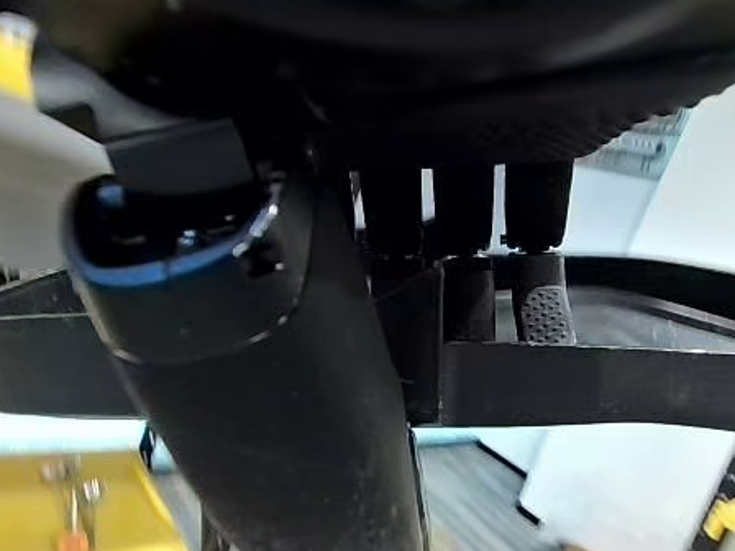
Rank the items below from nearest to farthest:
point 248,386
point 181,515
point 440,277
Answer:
point 248,386 < point 440,277 < point 181,515

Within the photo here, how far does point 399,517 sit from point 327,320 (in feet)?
0.147

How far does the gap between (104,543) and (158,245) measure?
45.59 inches

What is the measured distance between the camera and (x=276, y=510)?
0.081 m

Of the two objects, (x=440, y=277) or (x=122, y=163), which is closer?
(x=122, y=163)

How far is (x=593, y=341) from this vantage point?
136 mm

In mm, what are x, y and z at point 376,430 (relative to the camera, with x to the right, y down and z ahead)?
(2, 25, 79)

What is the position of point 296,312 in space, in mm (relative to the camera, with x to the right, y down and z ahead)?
(-9, 5, 66)

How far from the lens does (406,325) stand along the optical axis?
96 mm

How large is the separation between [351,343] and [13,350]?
0.105 meters

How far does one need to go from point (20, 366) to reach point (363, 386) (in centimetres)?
10.4

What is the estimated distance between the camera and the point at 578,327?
0.456 feet

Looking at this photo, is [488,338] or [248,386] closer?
[248,386]

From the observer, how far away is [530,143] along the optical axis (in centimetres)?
7.2

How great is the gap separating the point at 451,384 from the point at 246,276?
0.177ft

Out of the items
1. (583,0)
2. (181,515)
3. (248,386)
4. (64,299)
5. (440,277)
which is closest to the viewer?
(583,0)

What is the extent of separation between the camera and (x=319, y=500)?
0.080 m

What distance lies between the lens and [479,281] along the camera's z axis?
0.122 m

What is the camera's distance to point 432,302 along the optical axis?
0.097m

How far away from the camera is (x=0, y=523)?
0.952 metres

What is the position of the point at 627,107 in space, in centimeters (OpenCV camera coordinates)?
(3.4, -2.2, 6.2)

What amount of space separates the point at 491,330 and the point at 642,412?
3.9 cm

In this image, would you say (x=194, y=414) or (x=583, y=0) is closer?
(x=583, y=0)
